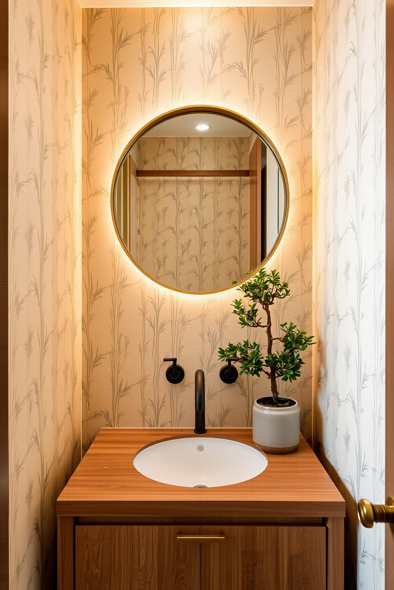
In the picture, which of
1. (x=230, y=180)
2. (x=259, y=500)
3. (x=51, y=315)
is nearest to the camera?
(x=259, y=500)

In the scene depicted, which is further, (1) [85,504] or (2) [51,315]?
(2) [51,315]

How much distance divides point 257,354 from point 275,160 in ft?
2.46

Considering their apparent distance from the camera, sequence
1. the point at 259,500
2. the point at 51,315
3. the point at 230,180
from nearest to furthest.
the point at 259,500 < the point at 51,315 < the point at 230,180

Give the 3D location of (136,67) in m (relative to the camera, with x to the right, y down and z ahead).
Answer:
(-0.23, -0.87, 1.61)

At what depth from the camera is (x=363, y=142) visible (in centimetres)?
108

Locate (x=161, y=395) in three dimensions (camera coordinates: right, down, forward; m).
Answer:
(-0.14, 0.39, 1.63)

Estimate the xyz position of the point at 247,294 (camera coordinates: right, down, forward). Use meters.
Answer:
(0.18, 0.00, 1.48)

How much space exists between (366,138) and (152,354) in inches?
40.8

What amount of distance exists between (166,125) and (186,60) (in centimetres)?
25

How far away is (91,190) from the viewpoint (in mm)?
1629

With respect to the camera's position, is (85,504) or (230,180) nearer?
(85,504)

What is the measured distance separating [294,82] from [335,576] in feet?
5.35

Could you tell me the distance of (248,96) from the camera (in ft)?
5.30

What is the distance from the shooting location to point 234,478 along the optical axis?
54.6 inches

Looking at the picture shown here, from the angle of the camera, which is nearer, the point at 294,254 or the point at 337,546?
the point at 337,546

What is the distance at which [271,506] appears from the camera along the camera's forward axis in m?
1.08

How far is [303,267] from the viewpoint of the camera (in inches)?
64.2

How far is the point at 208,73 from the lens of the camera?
5.28 feet

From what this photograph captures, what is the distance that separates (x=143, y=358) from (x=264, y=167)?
0.87m

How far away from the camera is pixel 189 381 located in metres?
1.63

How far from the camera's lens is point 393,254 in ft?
2.06

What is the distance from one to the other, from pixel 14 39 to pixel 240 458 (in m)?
1.37
